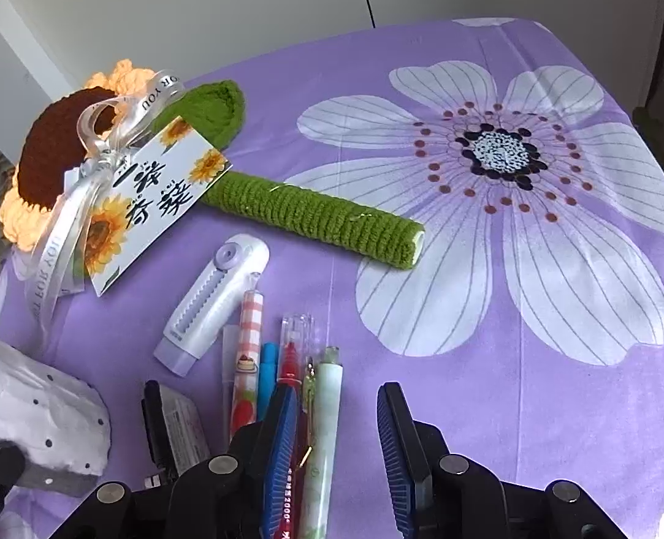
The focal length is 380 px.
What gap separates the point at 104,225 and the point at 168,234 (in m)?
0.04

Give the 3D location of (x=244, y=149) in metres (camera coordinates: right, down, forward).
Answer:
(-0.062, -0.085, 0.254)

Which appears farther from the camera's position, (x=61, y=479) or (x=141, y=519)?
(x=61, y=479)

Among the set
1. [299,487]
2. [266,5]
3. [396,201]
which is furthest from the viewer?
[266,5]

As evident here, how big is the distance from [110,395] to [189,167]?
14.0 cm

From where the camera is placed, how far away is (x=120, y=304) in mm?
210

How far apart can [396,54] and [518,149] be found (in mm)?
151

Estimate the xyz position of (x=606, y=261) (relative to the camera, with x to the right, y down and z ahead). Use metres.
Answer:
(0.129, -0.006, 0.145)

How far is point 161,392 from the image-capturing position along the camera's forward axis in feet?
0.51

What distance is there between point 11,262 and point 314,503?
396 millimetres

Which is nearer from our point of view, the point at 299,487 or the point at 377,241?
the point at 299,487

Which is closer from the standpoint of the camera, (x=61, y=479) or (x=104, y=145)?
(x=61, y=479)

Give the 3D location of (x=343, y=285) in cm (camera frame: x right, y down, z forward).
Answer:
(0.5, 0.8, 17.6)

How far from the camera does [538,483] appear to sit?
108 millimetres

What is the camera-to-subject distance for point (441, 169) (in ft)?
0.65

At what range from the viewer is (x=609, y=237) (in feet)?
0.49

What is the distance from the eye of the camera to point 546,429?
4.64 inches

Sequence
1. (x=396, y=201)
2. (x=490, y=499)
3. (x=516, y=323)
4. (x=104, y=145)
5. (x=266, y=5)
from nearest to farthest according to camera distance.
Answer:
(x=490, y=499), (x=516, y=323), (x=396, y=201), (x=104, y=145), (x=266, y=5)

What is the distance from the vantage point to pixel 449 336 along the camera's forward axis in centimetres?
15.0

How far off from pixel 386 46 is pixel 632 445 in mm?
333

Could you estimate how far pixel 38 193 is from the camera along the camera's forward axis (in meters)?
0.25

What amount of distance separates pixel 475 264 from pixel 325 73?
21.5 cm

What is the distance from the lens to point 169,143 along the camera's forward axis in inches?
8.97
